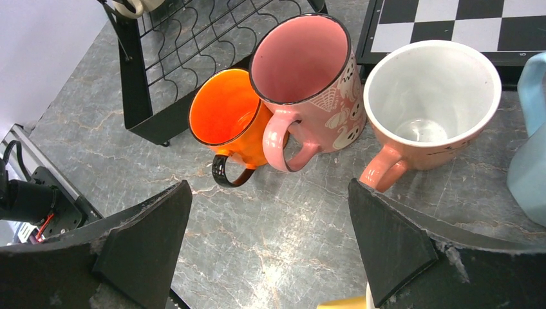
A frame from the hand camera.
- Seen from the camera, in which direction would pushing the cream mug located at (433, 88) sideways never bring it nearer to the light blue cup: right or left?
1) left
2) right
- 1) left
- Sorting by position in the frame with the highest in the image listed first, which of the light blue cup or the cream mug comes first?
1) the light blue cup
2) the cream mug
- 2) the cream mug
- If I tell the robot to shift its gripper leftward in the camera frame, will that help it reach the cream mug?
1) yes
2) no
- 2) no
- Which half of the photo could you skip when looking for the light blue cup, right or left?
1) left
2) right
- 1) left
